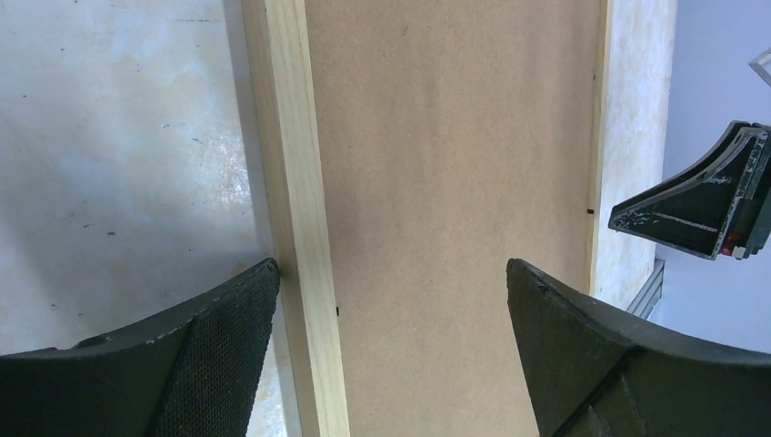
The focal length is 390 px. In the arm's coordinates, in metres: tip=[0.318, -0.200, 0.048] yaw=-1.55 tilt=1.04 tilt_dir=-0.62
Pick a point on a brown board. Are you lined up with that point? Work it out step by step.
Brown board: pixel (454, 86)
Where the gripper would land if lowered vertically: (344, 258)
Error right in the image ≈ 0.071 m
Error up in the image ≈ 0.083 m
Image right, in the arm's axes = (cos(yaw), sin(yaw)) = (cos(-1.55), sin(-1.55)) = (0.021, -1.000)
Image up, in the arm's axes = (-sin(yaw), cos(yaw)) = (1.000, 0.021)
Move = error right × image right + error up × image up = 0.071 × (0.021, -1.000) + 0.083 × (1.000, 0.021) = (0.084, -0.069) m
New position = tip + move = (0.318, -0.200) + (0.084, -0.069) = (0.402, -0.269) m
Length of the move = √(0.084² + (-0.069)²) = 0.109 m
Lined up (within 0.02 m)? 0.109 ≥ 0.02, so no
